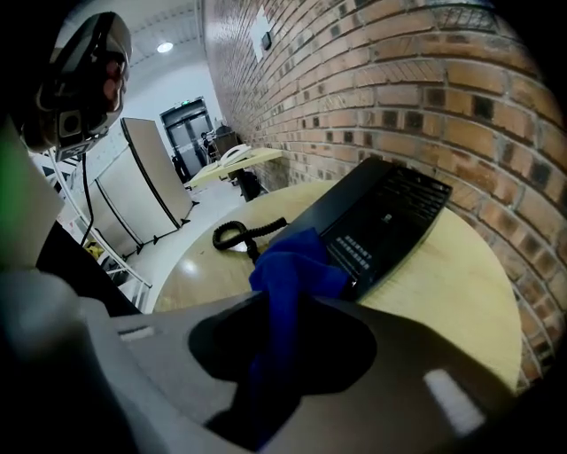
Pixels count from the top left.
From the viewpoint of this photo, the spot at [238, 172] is 1005 mm away.
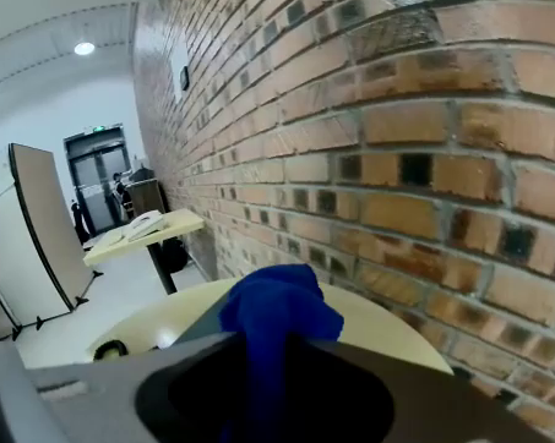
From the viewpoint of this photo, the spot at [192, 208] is 1228 mm away.
